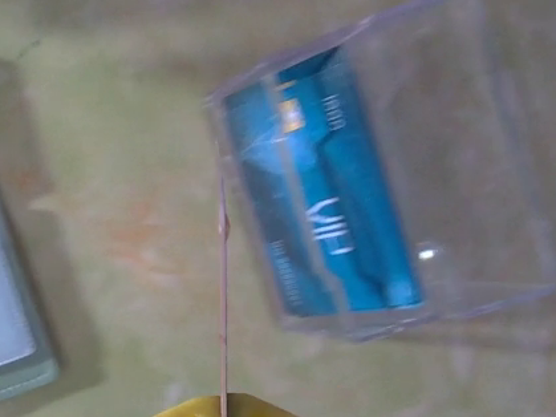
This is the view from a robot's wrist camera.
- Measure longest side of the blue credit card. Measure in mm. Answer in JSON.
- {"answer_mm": 91}
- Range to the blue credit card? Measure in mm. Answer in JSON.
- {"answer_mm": 187}
